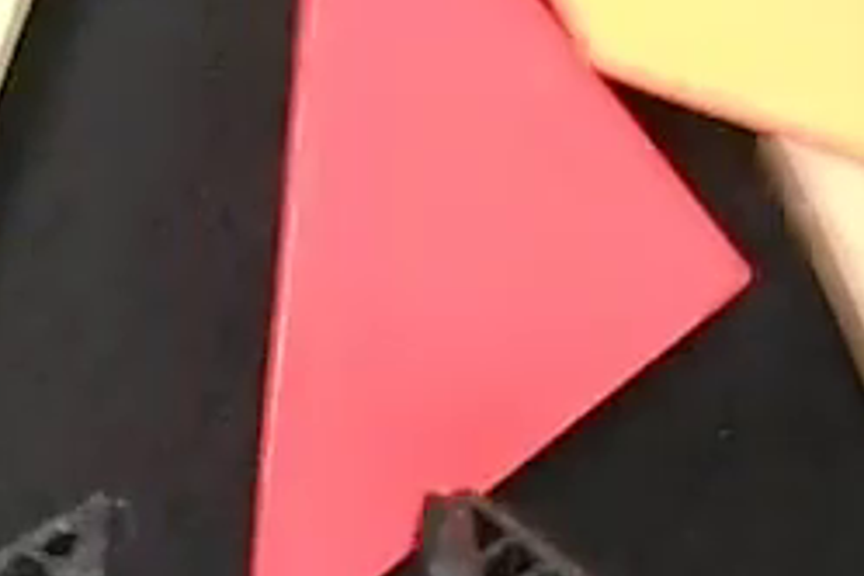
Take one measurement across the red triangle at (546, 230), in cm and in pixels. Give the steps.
Physical size ≈ 4.8 cm
Edge pixels: (285, 208), (731, 246)
Size in pixels = √((731 - 285)² + (246 - 208)²) = 448 px
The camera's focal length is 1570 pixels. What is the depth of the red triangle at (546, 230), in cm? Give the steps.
Distance from the camera = focal length · physical size / size in pixels = 1570 · 4.8 / 448 = 16.8 cm
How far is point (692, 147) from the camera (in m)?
0.172
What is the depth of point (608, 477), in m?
0.178
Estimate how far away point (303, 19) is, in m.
0.163
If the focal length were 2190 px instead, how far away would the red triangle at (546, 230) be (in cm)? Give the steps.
Distance from the camera = focal length · physical size / size in pixels = 2190 · 4.8 / 448 = 23.5 cm
